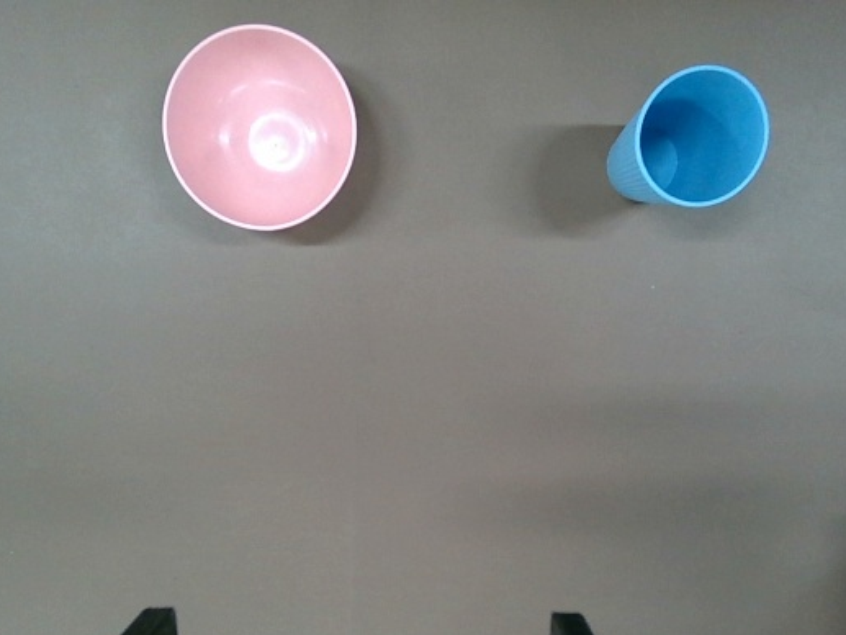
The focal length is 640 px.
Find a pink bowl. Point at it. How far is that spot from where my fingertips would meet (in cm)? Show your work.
Where the fingertips would meet: pixel (369, 625), depth ≈ 16.4 cm
Pink bowl: pixel (261, 115), depth ≈ 47.2 cm
Ahead = object depth − fingertip depth = 47.2 − 16.4 = 30.8 cm
Right of the fingertips ≈ -10.2 cm
Down from the fingertips ≈ -26.9 cm
Straight-line distance = √(ahead² + right² + down²) = √(30.8² + (-10.2)² + (-26.9)²) = 42.1 cm
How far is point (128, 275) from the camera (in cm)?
51.0
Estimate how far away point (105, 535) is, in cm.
55.3
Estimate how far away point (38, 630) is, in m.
0.573
